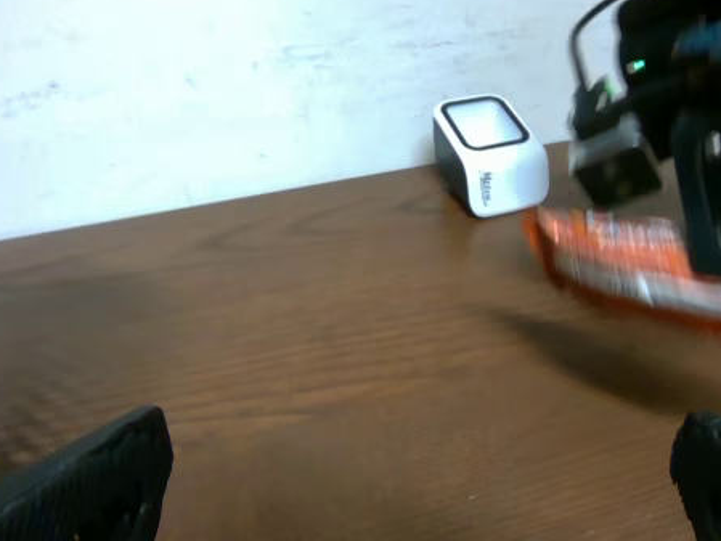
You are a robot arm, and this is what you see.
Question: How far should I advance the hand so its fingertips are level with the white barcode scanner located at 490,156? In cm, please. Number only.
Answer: 41.3

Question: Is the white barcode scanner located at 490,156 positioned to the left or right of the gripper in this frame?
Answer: right

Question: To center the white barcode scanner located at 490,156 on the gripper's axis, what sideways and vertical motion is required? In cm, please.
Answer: 6.8 to the right, then 6.3 down

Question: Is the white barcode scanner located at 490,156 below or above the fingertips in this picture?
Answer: above

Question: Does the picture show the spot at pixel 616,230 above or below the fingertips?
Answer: above

